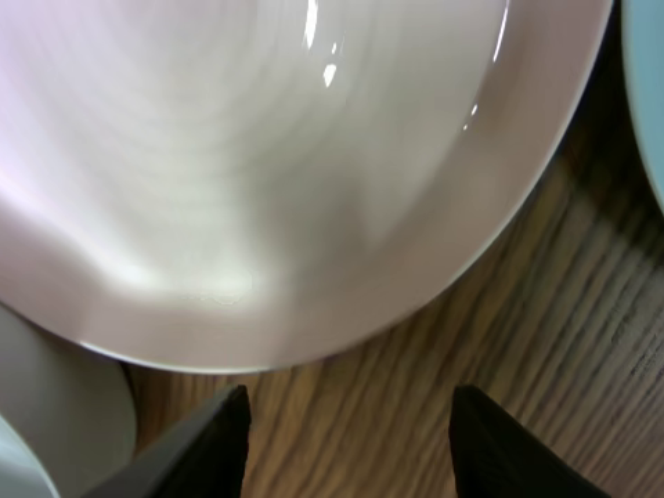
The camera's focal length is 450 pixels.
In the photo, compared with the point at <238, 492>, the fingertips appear higher.
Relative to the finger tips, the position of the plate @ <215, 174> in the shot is higher.
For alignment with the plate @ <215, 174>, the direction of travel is left.
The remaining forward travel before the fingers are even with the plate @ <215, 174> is 4.7 centimeters.
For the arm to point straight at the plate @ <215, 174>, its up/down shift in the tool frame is 3.8 centimeters up.
